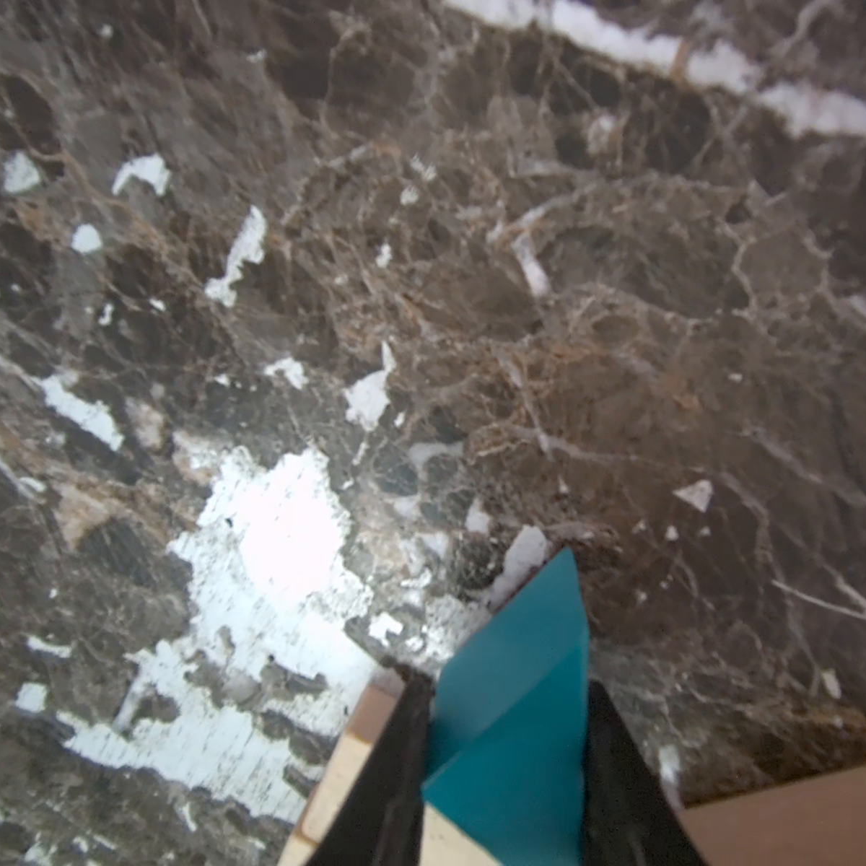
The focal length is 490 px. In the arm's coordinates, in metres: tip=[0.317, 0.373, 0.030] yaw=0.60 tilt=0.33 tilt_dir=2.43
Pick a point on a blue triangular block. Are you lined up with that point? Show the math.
Blue triangular block: pixel (517, 659)
Going straight down, the gripper lands at: (503, 712)
Offset right in the image: about 0.003 m
Offset up in the image: about 0.011 m
Image right, in the arm's axes = (cos(yaw), sin(yaw)) = (cos(0.60), sin(0.60)) = (0.825, 0.565)
Image up, in the arm's axes = (-sin(yaw), cos(yaw)) = (-0.565, 0.825)
Move = offset right * image right + offset up * image up = 0.003 * (0.825, 0.565) + 0.011 * (-0.565, 0.825) = (-0.004, 0.011) m
New position = tip + move = (0.317, 0.373) + (-0.004, 0.011) = (0.313, 0.384) m
Length of the move = sqrt((-0.004)^2 + 0.011^2) = 0.012 m
Lined up (within 0.02 m)? 0.012 < 0.02, so yes
